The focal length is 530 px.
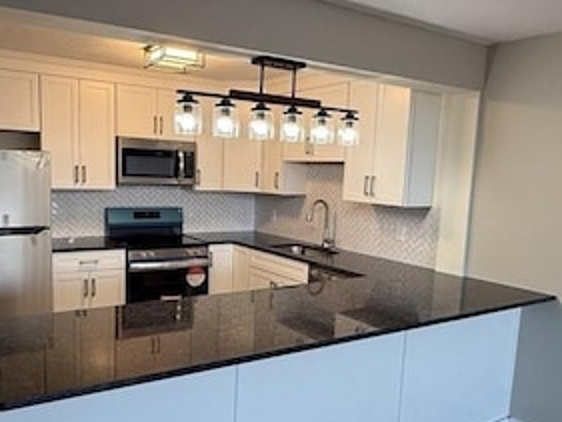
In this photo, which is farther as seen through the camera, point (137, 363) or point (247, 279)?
point (247, 279)

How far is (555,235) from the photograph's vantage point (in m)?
3.06

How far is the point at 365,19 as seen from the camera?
273 centimetres

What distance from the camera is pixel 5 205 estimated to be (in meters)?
3.10

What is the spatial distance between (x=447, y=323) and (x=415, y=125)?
4.40ft

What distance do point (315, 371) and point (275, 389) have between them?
215 mm

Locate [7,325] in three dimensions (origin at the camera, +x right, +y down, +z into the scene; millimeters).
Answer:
(-1134, 475, 2095)

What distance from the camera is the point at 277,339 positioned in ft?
6.79

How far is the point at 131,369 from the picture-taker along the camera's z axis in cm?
167

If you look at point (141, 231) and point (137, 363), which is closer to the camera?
point (137, 363)

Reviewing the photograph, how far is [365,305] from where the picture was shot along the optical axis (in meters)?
2.69

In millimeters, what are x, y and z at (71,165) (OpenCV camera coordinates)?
(-1590, -335, 3915)

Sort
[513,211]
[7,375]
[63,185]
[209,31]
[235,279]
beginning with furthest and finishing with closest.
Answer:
[235,279]
[63,185]
[513,211]
[209,31]
[7,375]

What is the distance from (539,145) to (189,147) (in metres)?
2.66

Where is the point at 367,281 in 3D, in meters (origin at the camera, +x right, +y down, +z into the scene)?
(0.53, 0.45, 3.30)

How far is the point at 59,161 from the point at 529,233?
3226 millimetres

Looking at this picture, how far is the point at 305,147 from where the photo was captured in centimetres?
432

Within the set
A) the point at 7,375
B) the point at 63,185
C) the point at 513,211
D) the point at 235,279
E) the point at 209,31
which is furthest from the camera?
the point at 235,279

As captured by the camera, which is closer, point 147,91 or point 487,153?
point 487,153

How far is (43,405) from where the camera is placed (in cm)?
159

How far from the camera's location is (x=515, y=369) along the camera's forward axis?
328 cm

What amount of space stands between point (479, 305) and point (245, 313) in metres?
1.24

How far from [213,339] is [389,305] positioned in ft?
3.49
